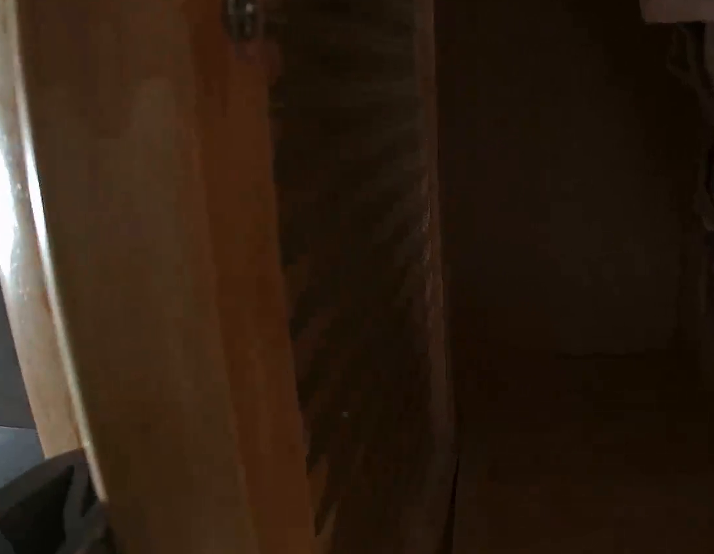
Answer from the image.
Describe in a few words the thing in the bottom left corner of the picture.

A dark grey and black object, possibly part of the gripper

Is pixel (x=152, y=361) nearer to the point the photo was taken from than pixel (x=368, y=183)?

Yes

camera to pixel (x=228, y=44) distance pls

Approximately 2.6 in

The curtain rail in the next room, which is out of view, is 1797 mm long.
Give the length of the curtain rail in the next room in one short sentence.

The curtain rail is 1797 mm long.

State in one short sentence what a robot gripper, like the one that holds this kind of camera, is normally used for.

It is normally used for grasping and holding objects.

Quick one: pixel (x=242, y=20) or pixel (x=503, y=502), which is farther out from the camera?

Pixel (x=503, y=502)

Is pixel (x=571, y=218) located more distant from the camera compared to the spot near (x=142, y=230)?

Yes

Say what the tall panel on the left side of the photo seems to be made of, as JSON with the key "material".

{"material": "wood"}

